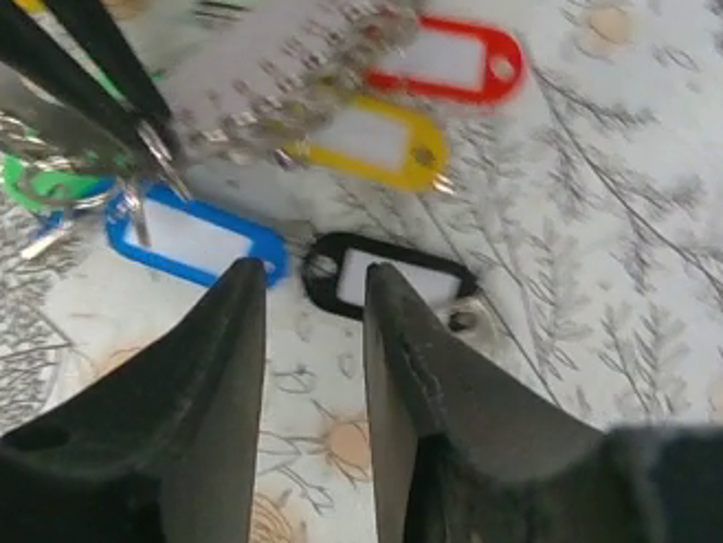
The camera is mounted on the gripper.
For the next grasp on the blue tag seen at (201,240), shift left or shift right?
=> Left.
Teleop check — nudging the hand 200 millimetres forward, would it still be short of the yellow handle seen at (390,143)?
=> No.
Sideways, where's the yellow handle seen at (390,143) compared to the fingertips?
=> 0.8 inches to the right.
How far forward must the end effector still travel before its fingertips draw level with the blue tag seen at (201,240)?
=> 2.0 inches.
